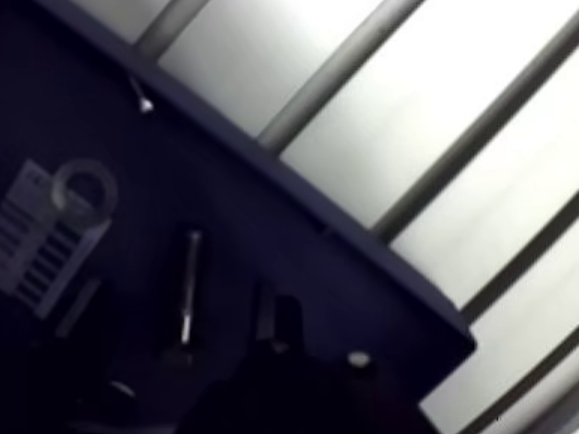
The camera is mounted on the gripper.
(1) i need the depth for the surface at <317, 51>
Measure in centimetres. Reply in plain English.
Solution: The surface at <317, 51> sits 17.4 centimetres from the camera.
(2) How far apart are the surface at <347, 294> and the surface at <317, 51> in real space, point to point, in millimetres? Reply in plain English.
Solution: As the crow flies, the surface at <347, 294> to the surface at <317, 51> is 82 millimetres.
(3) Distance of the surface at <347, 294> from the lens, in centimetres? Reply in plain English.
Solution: The z-distance from the camera to the surface at <347, 294> is 19.6 centimetres.
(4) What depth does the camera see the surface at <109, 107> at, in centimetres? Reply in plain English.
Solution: In camera coordinates, the surface at <109, 107> has a depth of 17.0 centimetres.
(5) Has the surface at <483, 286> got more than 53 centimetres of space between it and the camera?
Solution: no
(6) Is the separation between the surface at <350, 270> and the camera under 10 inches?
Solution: yes
